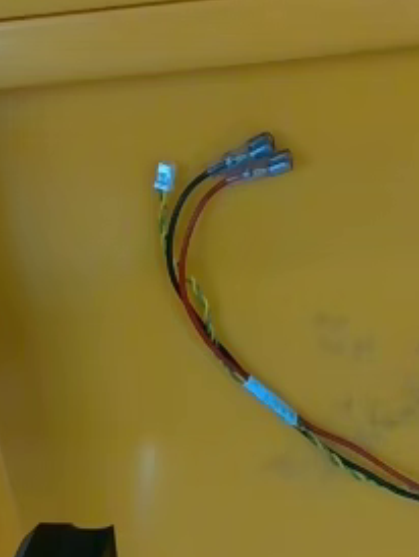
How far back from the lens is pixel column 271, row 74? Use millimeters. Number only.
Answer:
235
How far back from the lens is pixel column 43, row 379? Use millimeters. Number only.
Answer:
298
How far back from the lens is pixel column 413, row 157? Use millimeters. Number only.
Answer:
241
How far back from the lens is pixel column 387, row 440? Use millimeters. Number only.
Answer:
290
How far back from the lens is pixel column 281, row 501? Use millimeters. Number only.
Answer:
309
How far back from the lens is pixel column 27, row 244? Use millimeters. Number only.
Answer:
274
